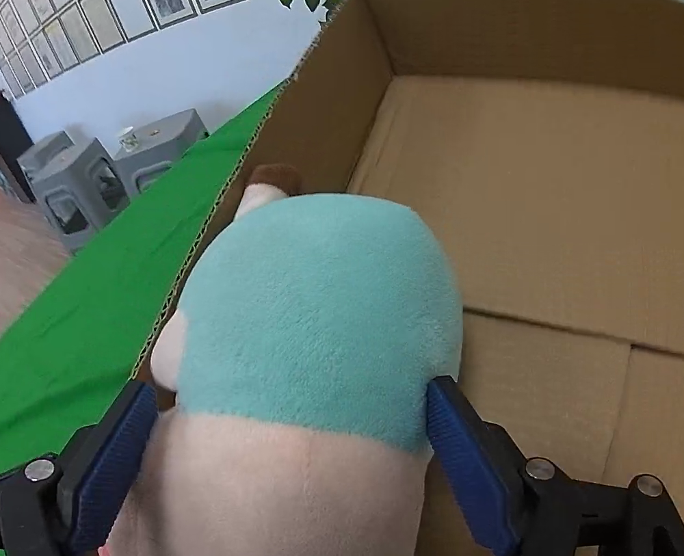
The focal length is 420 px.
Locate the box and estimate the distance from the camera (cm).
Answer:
[595,206], 18.8 cm

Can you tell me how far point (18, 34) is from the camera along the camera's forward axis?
175.4 cm

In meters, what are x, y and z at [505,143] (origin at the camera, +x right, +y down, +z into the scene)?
(0.098, -0.077, 0.226)

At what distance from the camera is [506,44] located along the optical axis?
9.35 inches

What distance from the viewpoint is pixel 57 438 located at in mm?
246

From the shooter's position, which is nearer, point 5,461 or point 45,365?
point 5,461

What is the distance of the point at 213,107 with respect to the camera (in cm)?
157.5

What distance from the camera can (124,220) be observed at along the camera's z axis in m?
0.454

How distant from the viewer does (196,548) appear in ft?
0.250

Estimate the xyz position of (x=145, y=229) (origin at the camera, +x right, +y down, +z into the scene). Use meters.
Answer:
(-0.215, -0.053, 0.424)

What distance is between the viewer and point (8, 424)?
0.867 ft

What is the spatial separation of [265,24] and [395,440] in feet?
4.718

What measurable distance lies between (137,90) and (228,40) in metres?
0.690

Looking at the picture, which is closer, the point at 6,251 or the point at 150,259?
the point at 150,259

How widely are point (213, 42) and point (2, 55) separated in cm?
224.2

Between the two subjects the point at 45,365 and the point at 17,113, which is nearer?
the point at 45,365

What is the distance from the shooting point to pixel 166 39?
4.625ft

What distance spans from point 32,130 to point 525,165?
3640 mm
